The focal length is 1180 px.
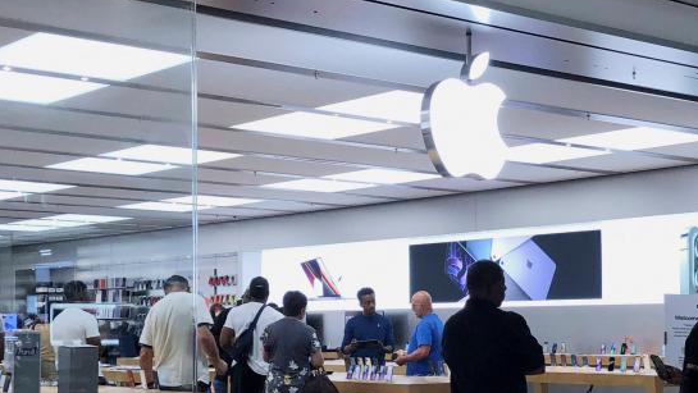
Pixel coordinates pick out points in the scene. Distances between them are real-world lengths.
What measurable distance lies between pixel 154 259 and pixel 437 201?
410 inches

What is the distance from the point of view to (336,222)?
57.3 feet

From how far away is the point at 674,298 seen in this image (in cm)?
774

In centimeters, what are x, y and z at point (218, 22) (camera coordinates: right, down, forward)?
(-76, -102, 696)

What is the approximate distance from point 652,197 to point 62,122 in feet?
30.8

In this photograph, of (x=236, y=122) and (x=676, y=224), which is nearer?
(x=236, y=122)

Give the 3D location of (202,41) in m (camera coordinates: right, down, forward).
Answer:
(-0.90, -0.96, 7.40)

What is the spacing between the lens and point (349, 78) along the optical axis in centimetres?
851

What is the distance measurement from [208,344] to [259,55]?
230 cm

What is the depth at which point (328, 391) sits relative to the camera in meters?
8.43

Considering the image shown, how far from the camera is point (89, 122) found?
5.30m

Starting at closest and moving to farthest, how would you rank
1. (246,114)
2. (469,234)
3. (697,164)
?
(246,114), (697,164), (469,234)

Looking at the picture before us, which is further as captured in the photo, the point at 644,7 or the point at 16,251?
the point at 644,7

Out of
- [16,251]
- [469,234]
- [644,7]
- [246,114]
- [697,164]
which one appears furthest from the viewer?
[469,234]

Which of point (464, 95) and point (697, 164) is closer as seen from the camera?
point (464, 95)

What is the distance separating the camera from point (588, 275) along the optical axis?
14252 millimetres

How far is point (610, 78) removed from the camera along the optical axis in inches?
307

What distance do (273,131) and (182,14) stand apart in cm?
518

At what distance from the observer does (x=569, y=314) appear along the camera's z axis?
46.8ft

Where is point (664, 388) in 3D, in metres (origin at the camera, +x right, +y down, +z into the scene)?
(3.02, 1.84, 11.15)

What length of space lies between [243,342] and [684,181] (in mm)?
5943

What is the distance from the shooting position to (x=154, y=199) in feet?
18.5

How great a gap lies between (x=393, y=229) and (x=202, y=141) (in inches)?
230
